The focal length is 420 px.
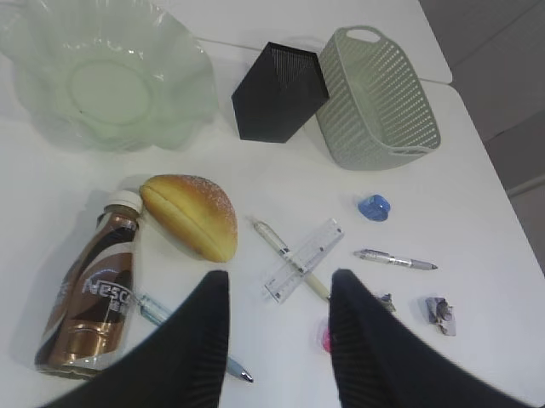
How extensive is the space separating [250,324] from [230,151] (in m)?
0.212

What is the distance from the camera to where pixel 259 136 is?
0.552 m

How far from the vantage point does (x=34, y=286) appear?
0.365m

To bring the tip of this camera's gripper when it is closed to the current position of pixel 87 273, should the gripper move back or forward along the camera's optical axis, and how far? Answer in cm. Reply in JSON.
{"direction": "forward", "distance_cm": 22.2}

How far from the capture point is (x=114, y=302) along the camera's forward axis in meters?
0.341

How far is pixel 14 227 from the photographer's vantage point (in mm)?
377

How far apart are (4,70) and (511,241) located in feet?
2.634

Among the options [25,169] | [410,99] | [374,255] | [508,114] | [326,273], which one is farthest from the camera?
[508,114]

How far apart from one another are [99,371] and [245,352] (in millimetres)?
157

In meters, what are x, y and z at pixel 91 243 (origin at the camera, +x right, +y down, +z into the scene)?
(-0.158, 0.047, 0.366)

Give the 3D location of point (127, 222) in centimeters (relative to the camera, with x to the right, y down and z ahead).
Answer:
(-13.4, 3.0, 38.6)

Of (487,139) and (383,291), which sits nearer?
(383,291)

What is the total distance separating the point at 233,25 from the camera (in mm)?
635

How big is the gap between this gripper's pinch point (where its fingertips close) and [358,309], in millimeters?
33

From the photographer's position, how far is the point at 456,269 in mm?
651

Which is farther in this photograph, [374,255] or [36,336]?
[374,255]

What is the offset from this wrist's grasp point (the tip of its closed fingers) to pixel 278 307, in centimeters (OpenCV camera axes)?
(0.3, 10.1, 35.2)

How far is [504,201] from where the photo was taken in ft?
2.635

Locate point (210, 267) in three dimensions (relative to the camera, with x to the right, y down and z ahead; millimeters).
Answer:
(-67, 84, 453)

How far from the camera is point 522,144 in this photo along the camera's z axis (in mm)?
1686

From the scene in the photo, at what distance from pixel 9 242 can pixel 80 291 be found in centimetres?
9.3

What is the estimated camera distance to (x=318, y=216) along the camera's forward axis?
0.560 metres

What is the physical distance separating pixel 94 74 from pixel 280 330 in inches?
14.04

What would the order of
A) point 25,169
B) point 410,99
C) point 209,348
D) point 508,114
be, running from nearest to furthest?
point 209,348
point 25,169
point 410,99
point 508,114

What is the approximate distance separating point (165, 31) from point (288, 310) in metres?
0.360

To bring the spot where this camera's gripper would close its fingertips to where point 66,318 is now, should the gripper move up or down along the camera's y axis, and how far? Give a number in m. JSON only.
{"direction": "down", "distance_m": 0.067}

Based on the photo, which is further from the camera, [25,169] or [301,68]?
[301,68]
